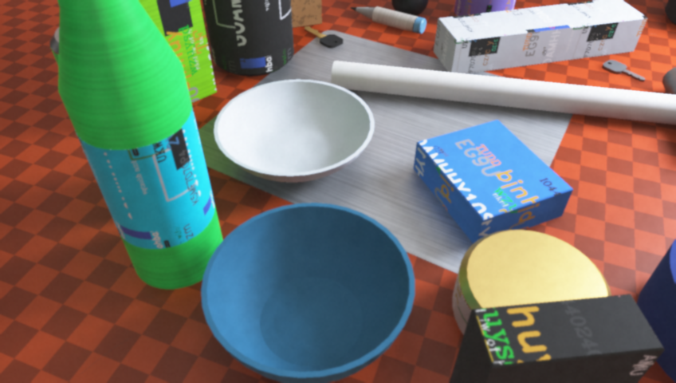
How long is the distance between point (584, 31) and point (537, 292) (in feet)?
1.120

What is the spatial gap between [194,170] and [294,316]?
106 mm

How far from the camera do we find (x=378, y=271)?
322 millimetres

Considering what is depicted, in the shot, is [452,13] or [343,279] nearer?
[343,279]

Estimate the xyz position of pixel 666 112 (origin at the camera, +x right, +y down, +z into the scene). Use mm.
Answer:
(279, -67, 449)

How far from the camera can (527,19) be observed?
527 mm

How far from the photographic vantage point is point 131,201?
284mm

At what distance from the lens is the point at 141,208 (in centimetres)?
28.8

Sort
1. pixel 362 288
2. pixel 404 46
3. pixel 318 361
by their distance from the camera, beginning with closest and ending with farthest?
pixel 318 361 < pixel 362 288 < pixel 404 46

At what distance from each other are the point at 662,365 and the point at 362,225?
0.187 meters

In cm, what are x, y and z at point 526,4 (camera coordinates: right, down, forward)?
(22.9, -22.7, 64.1)

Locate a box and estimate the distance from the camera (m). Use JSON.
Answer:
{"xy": [490, 180], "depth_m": 0.370}

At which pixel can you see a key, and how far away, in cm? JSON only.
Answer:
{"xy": [619, 69], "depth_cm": 52.5}

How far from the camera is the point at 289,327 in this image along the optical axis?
1.030ft

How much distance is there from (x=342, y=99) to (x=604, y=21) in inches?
11.25

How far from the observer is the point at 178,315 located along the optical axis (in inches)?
12.78

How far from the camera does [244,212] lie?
0.388 m

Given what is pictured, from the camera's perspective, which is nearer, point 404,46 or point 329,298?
point 329,298

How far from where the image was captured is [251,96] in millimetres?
451
